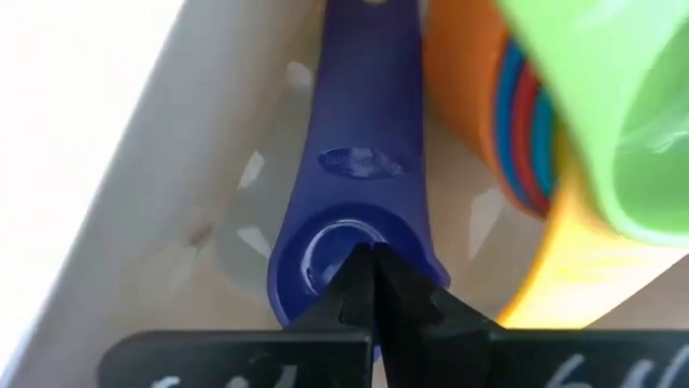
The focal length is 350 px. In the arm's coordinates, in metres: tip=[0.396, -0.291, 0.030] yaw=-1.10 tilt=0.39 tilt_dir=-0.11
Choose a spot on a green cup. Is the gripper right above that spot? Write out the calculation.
Green cup: at (606, 46)
Where the gripper would land: (345, 235)
Error right in the picture ~ 0.029 m
Error up in the picture ~ 0.048 m
Picture right, in the arm's axes = (cos(yaw), sin(yaw)) = (cos(-1.10), sin(-1.10)) = (0.454, -0.891)
Picture up, in the arm's axes = (-sin(yaw), cos(yaw)) = (0.891, 0.454)
Move = error right * picture right + error up * picture up = 0.029 * (0.454, -0.891) + 0.048 * (0.891, 0.454) = (0.056, -0.004) m
New position = tip + move = (0.396, -0.291) + (0.056, -0.004) = (0.452, -0.295) m
Distance to move = sqrt(0.056**2 + (-0.004)**2) = 0.056 m
Lined up (within 0.02 m)? 0.056 >= 0.02, so no
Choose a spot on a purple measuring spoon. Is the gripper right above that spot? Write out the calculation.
Purple measuring spoon: at (357, 203)
Where the gripper would land: (345, 235)
Error right in the picture ~ 0.000 m
Error up in the picture ~ 0.015 m
Picture right, in the arm's axes = (cos(yaw), sin(yaw)) = (cos(-1.10), sin(-1.10)) = (0.454, -0.891)
Picture up, in the arm's axes = (-sin(yaw), cos(yaw)) = (0.891, 0.454)
Move = error right * picture right + error up * picture up = 0.000 * (0.454, -0.891) + 0.015 * (0.891, 0.454) = (0.013, 0.007) m
New position = tip + move = (0.396, -0.291) + (0.013, 0.007) = (0.409, -0.284) m
Distance to move = sqrt(0.013**2 + 0.007**2) = 0.015 m
Lined up (within 0.02 m)? 0.015 < 0.02, so yes
